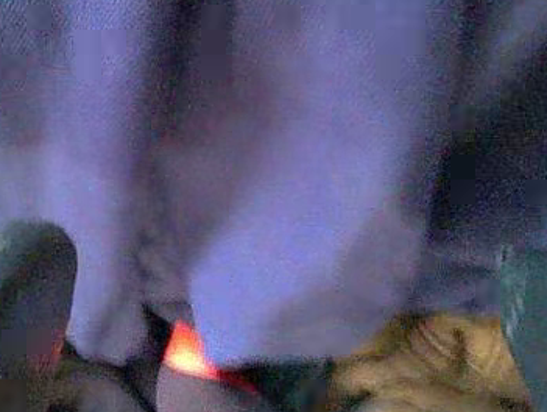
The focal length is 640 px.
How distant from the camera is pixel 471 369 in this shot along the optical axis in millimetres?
181

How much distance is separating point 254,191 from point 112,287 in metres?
0.056

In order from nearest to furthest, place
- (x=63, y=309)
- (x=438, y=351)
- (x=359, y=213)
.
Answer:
1. (x=63, y=309)
2. (x=359, y=213)
3. (x=438, y=351)

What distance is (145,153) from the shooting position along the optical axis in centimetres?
13.0

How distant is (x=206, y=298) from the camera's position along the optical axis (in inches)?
6.52

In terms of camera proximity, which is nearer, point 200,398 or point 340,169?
point 340,169

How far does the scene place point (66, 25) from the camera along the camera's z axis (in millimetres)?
107

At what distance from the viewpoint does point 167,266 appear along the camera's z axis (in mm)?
167

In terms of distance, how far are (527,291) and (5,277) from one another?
0.234 feet

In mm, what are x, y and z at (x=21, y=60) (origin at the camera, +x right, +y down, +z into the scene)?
(-47, -27, 114)

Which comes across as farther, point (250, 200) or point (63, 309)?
point (250, 200)

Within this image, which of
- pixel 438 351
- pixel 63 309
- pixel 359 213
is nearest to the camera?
pixel 63 309

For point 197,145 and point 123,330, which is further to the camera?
point 123,330

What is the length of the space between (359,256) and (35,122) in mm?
72

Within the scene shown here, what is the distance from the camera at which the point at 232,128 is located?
0.416 ft

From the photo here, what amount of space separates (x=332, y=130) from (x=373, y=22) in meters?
0.024

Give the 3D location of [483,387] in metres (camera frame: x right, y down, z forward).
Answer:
(0.056, 0.049, 0.181)

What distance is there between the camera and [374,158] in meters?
0.114

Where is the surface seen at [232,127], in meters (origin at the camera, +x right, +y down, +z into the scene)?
(-0.008, -0.016, 0.127)

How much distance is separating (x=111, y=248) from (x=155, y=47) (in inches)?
2.53

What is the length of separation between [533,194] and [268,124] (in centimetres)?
5.4

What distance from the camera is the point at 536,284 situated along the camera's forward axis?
0.305ft

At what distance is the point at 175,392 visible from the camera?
19.1cm
